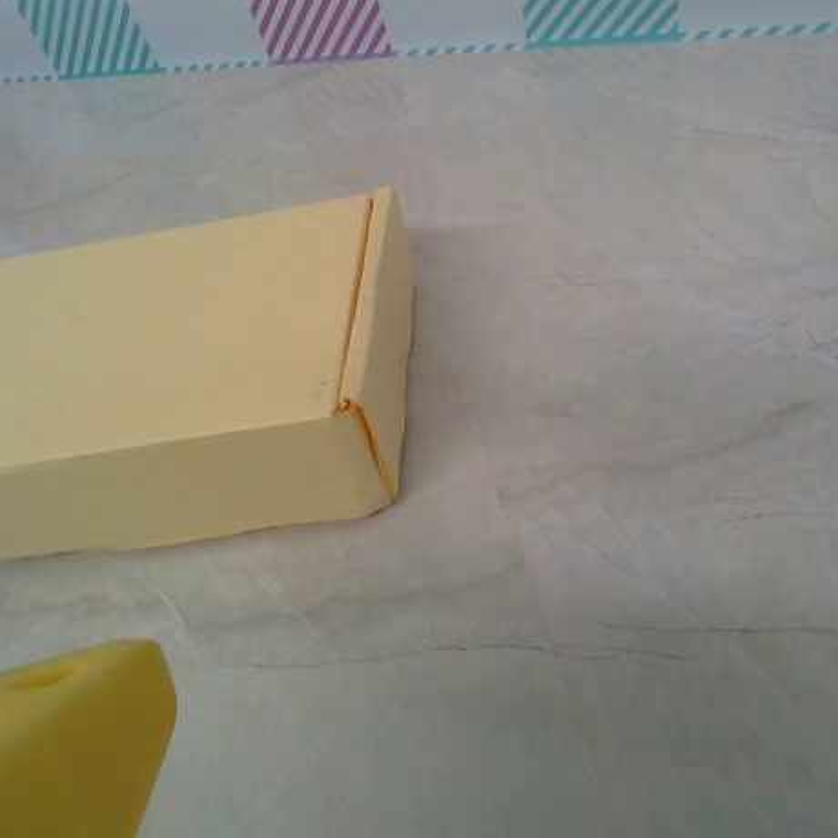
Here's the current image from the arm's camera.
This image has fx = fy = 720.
By my estimate, the tan box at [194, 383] is 7.4 inches from the camera.
The left/right displacement of the tan box relative to the tool tip is 3.4 inches left.
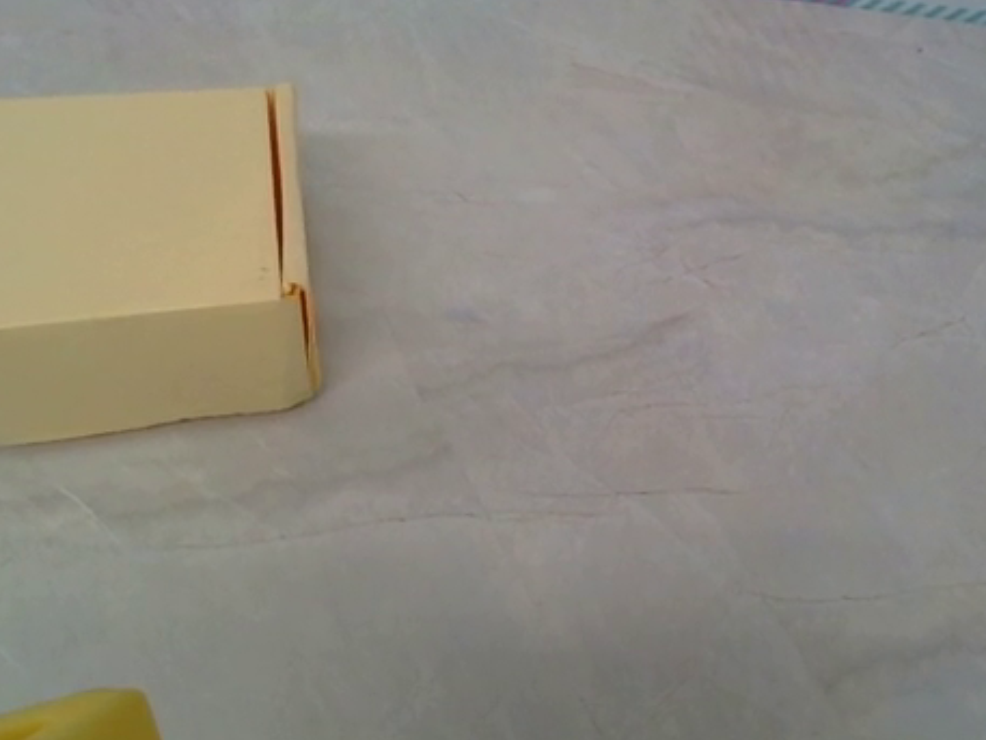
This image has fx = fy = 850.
By my estimate, the tan box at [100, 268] is 8.4 inches from the camera.
The left/right displacement of the tan box relative to the tool tip is 4.7 inches left.
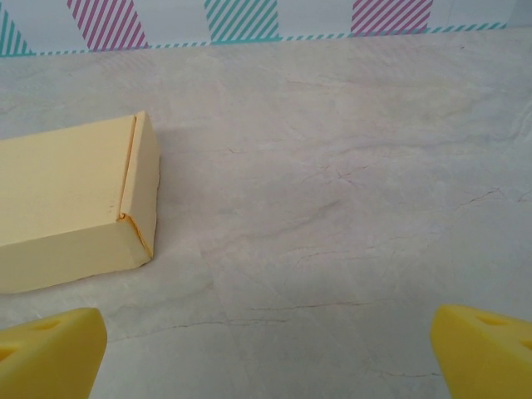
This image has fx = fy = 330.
By my estimate, the tan box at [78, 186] is 7.3 inches from the camera.
The left/right displacement of the tan box relative to the tool tip is 4.2 inches left.
